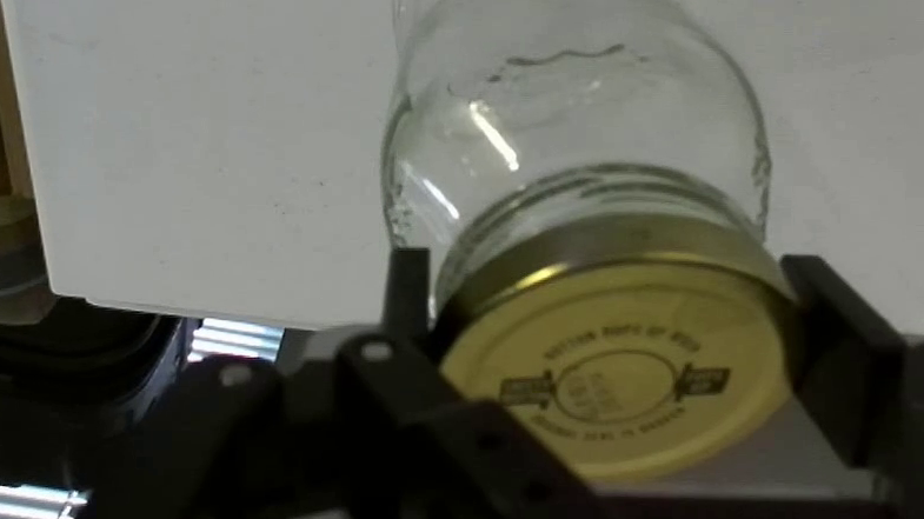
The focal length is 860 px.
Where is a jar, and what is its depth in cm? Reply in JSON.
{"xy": [577, 146], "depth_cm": 15.7}
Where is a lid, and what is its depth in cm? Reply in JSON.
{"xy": [619, 323], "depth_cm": 13.9}
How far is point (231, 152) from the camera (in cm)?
35.1
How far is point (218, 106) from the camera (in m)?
0.340
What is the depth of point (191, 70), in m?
0.331
